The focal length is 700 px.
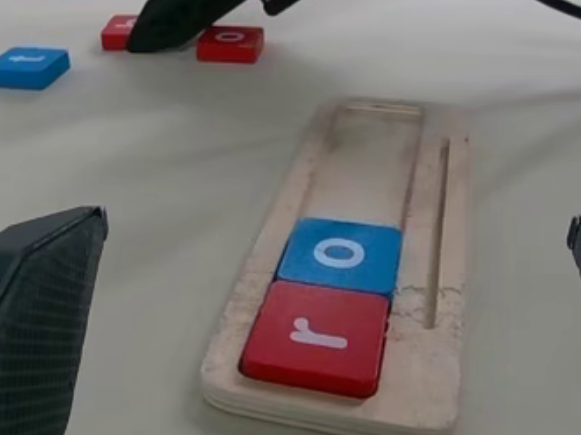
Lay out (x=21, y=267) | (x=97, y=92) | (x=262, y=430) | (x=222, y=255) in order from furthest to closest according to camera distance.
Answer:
(x=97, y=92), (x=222, y=255), (x=262, y=430), (x=21, y=267)

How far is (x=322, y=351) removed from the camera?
0.156 meters

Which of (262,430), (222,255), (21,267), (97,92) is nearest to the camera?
(21,267)

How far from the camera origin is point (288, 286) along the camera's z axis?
0.174 meters

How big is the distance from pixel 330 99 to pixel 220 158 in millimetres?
63

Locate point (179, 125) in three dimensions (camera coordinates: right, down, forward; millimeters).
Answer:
(-45, -37, 279)

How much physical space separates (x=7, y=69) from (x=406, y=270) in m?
0.218

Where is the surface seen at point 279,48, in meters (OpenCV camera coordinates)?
(-0.006, -0.085, 0.345)

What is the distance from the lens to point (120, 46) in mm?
351

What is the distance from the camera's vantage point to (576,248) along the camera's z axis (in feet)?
0.339

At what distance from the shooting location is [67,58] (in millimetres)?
330

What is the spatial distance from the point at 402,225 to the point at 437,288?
0.033 m

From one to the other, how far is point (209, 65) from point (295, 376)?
0.210 meters

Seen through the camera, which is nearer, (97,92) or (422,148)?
(422,148)

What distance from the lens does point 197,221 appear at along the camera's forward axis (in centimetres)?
22.2

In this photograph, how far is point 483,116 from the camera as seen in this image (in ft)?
0.918

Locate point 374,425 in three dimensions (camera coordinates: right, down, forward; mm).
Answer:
(17, 44, 146)

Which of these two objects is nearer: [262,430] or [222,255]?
[262,430]

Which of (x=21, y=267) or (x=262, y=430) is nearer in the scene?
(x=21, y=267)

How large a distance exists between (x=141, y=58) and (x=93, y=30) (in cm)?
5.8

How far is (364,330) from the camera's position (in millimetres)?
161

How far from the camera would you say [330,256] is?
0.601 feet

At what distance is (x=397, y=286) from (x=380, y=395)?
0.116 ft
